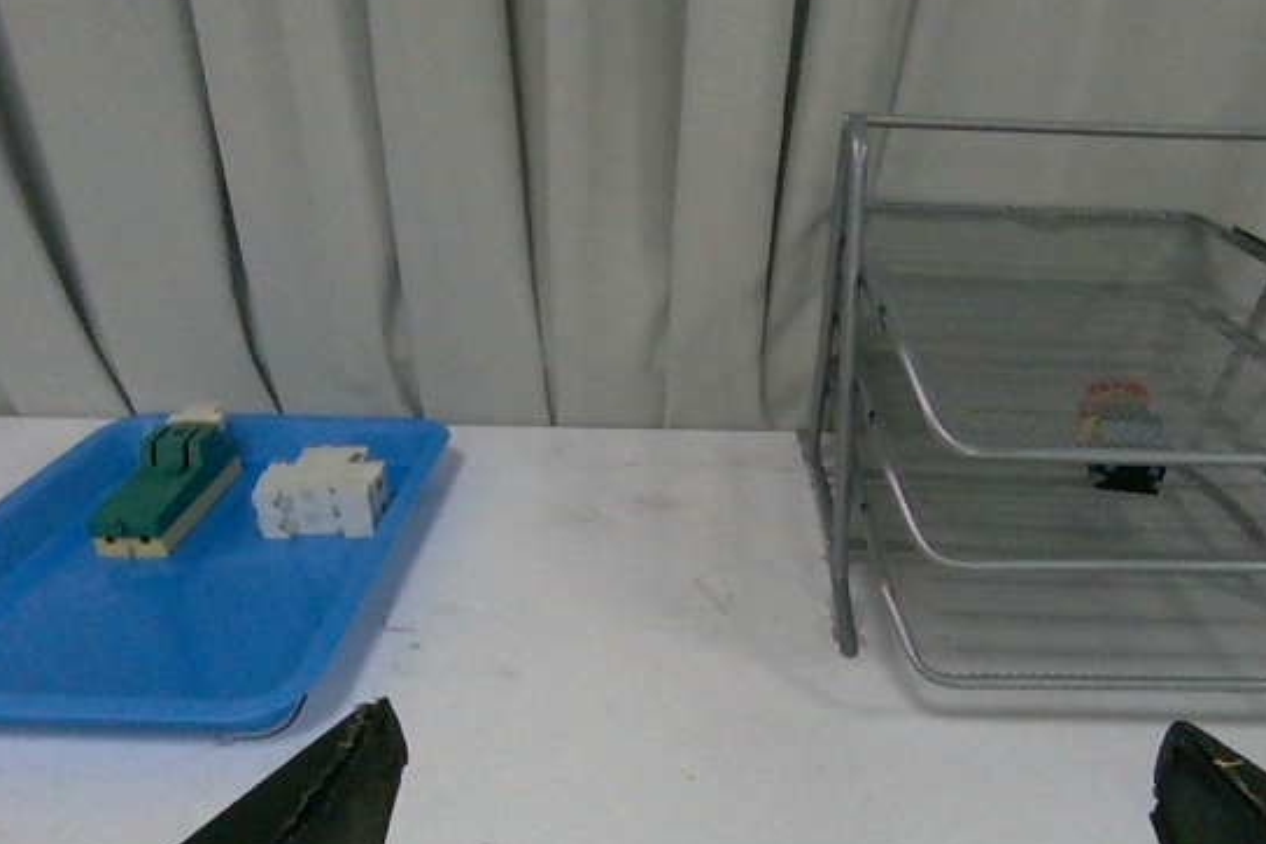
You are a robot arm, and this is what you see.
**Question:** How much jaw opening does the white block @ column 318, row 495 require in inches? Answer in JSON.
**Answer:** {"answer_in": 3.3}

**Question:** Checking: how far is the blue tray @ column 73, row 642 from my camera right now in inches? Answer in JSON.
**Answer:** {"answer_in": 20.5}

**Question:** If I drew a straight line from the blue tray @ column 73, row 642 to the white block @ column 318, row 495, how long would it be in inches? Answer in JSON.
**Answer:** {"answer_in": 6.3}

